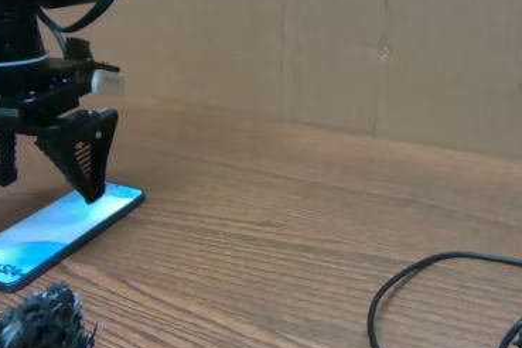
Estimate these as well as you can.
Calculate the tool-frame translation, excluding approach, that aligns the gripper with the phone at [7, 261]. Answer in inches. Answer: 10.3 inches left, 6.9 inches down
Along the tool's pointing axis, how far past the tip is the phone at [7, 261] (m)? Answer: 0.232 meters
